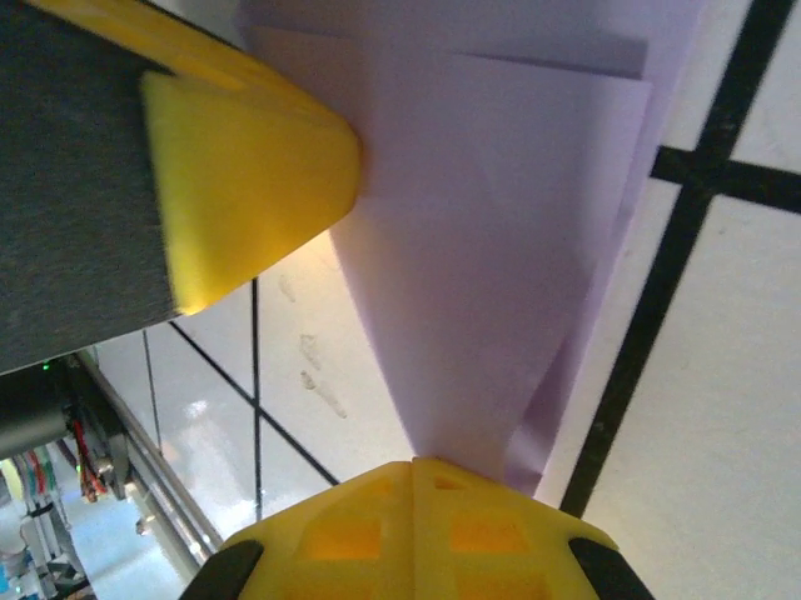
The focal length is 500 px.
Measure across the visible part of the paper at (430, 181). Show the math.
True span: about 6.9 cm
Edge pixels: (396, 404), (450, 53)
Span in pixels = sqrt((450 - 396)^2 + (404 - 53)^2) = 355 px
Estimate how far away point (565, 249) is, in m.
0.072
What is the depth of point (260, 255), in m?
0.082
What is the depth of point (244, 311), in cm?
15.0
